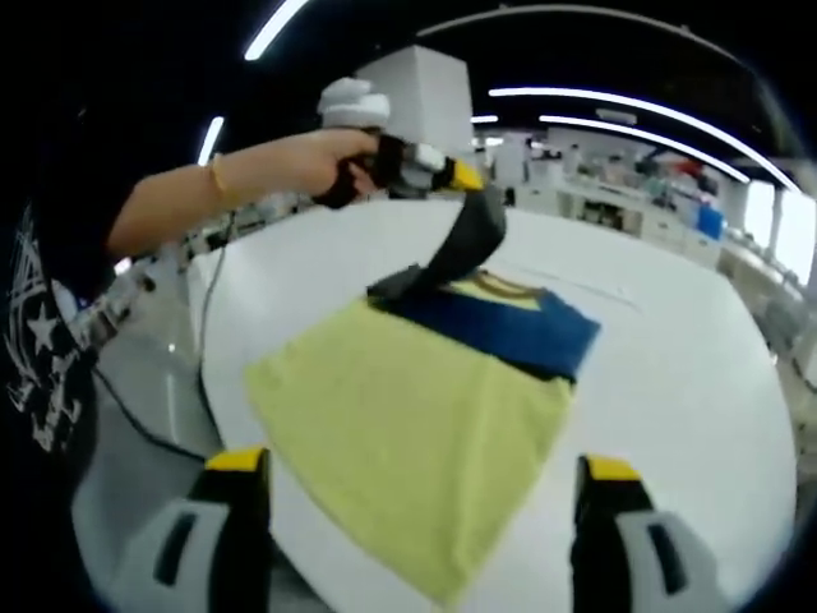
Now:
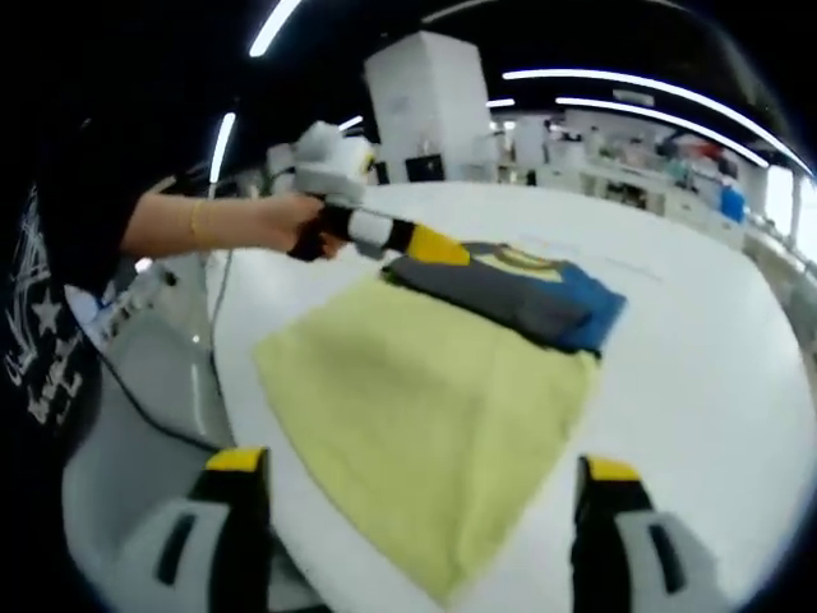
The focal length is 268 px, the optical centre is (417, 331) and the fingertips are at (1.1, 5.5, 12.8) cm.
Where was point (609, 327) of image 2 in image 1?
[584, 353]
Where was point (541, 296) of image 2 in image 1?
[520, 324]
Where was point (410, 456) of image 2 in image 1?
[402, 474]
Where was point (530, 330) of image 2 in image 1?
[509, 357]
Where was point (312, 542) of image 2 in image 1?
[310, 551]
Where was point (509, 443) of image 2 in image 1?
[493, 463]
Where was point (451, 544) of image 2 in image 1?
[448, 550]
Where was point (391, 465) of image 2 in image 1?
[384, 483]
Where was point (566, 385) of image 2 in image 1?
[542, 410]
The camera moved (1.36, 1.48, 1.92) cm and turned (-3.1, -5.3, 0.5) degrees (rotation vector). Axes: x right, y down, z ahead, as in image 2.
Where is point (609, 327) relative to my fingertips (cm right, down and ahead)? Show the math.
Match in image 1: (584, 353)
Lens distortion: too large to triangulate
Estimated depth ~ 24.4 cm
Right of the camera ~ 21.4 cm
Down from the camera ~ -0.5 cm
From the fingertips = (right, down, depth) - fingertips = (21.4, -0.5, 24.4) - (1.1, 5.5, 12.8) = (20.3, -6.0, 11.6) cm
Is that point where the fingertips would close? no
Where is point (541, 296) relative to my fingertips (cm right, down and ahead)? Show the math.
Match in image 1: (520, 324)
Lens distortion: too large to triangulate
Estimated depth ~ 31.6 cm
Right of the camera ~ 15.9 cm
Down from the camera ~ -4.5 cm
From the fingertips = (right, down, depth) - fingertips = (15.9, -4.5, 31.6) - (1.1, 5.5, 12.8) = (14.8, -10.0, 18.8) cm
Is that point where the fingertips would close? no
